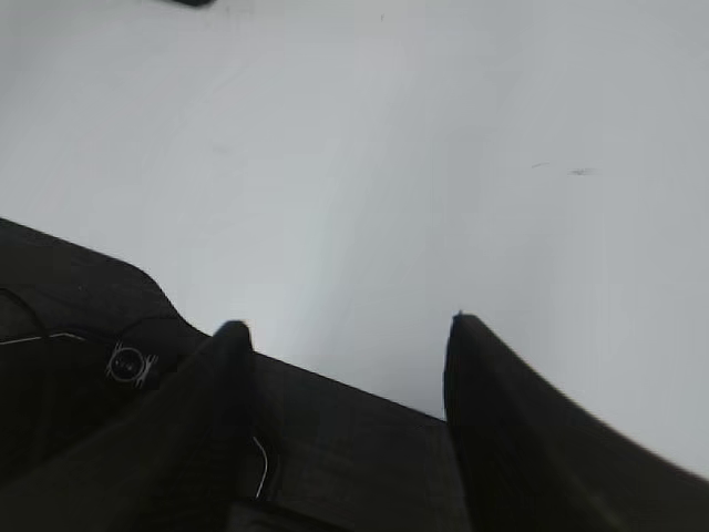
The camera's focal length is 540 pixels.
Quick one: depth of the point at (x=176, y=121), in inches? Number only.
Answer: 14.1
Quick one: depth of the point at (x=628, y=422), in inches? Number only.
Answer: 12.9
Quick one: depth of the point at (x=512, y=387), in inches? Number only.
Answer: 3.5
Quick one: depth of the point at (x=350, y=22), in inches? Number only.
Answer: 14.9
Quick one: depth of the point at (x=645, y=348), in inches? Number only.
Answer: 13.3
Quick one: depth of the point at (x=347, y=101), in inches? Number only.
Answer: 14.4
